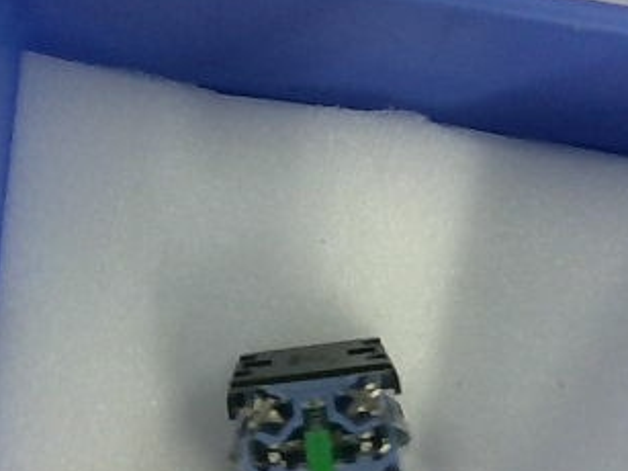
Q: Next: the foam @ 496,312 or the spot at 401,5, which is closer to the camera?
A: spot at 401,5
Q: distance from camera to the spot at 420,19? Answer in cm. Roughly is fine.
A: 18
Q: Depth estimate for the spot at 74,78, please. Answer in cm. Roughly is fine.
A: 20
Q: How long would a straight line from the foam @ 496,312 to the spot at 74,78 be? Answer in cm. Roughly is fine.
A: 11
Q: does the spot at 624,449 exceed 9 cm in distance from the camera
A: yes
